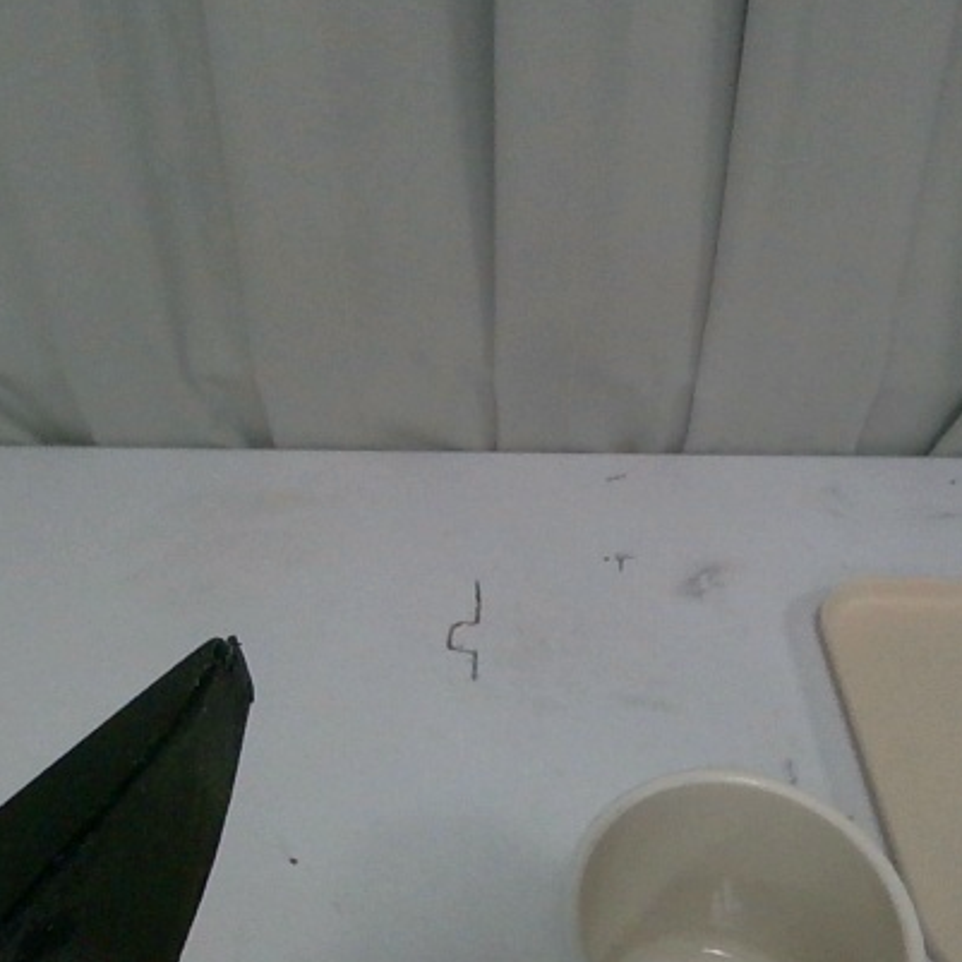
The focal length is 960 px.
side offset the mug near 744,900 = right 0.062m
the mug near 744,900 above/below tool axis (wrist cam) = down 0.219m
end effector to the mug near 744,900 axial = 0.120m
